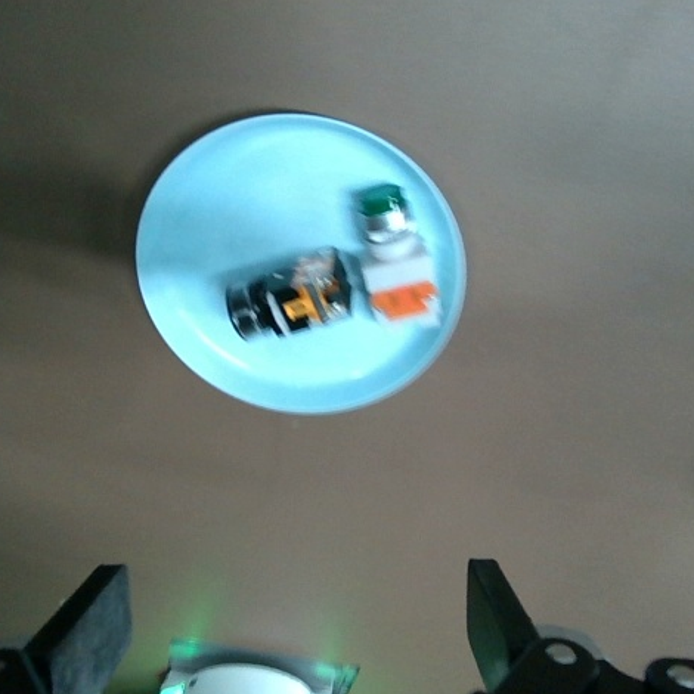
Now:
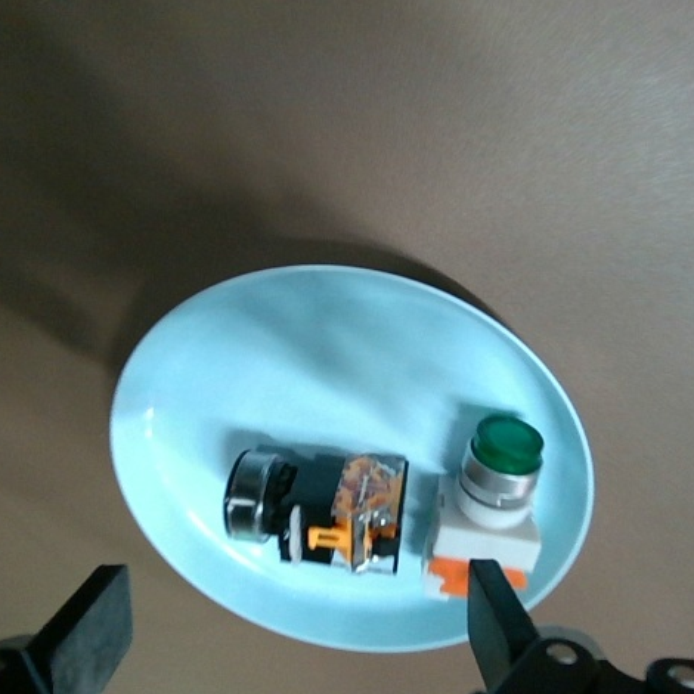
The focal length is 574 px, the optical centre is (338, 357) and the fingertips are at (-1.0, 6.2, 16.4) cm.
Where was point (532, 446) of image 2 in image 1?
[395, 192]
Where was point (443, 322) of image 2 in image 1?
[301, 137]
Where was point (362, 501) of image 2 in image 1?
[309, 274]
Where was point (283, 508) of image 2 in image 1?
[265, 303]
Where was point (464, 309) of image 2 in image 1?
[303, 119]
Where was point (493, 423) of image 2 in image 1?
[371, 192]
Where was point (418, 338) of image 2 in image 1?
[296, 158]
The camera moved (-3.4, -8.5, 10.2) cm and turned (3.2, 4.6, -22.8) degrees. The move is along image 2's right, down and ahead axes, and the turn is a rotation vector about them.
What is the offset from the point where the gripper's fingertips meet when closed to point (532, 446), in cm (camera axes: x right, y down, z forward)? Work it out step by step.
Match in image 1: (395, 192)
Lens distortion: small
Without the rotation = (395, 192) rotated by (-3.2, -4.6, 22.8) degrees = (401, 252)
Shift in y = 252 - 446 = -194 px
Pixels from centre = 252 - 357 = -105 px
Depth = (focal length * move down - pixels from centre * move ahead) / shift = (574 * (-8.5) - (-105) * 10.2) / (-194) = (-4879 - (-1071)) / (-194) = -3808 / (-194) = 19.6 cm
Right of the camera = (x - centre x) * depth / focal length = (532 - 338) * 19.6 / 574 = 6.6 cm
Down from the camera = (y - centre y) * depth / focal length = (446 - 357) * 19.6 / 574 = 3.0 cm
From the fingertips = (right, down, depth) - fingertips = (6.6, 3.0, 19.6) - (-1.0, 6.2, 16.4) = (7.6, -3.2, 3.2) cm
Between the fingers? no
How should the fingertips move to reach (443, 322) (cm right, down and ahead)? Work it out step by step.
Match in image 1: (301, 137)
Lens distortion: small
Without the rotation = (301, 137) rotated by (-3.2, -4.6, 22.8) degrees = (338, 166)
Shift in y = 166 - 322 = -156 px
Pixels from centre = 166 - 357 = -191 px
Depth = (focal length * move down - pixels from centre * move ahead) / shift = (574 * (-8.5) - (-191) * 10.2) / (-156) = (-4879 - (-1948.2)) / (-156) = -2930.8 / (-156) = 18.8 cm
Right of the camera = (x - centre x) * depth / focal length = (443 - 338) * 18.8 / 574 = 3.4 cm
Down from the camera = (y - centre y) * depth / focal length = (322 - 357) * 18.8 / 574 = -1.1 cm
From the fingertips = (right, down, depth) - fingertips = (3.4, -1.1, 18.8) - (-1.0, 6.2, 16.4) = (4.4, -7.3, 2.4) cm
Between the fingers? no
